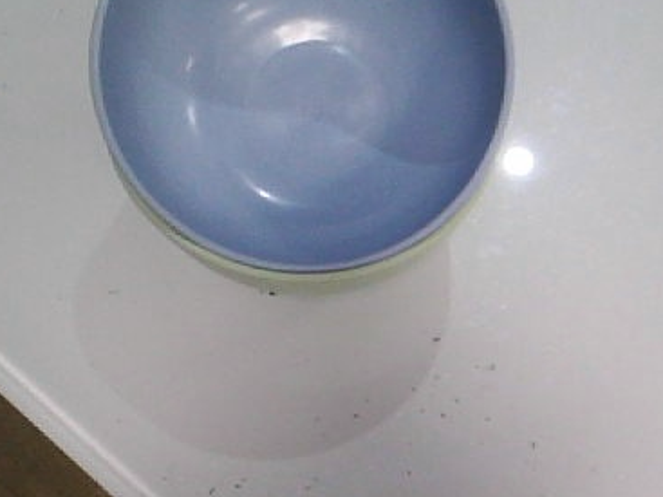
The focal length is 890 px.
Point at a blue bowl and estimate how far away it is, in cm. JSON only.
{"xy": [300, 76], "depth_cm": 34.2}
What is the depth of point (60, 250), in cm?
33.9
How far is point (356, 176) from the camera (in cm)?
33.9
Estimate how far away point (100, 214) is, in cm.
34.6
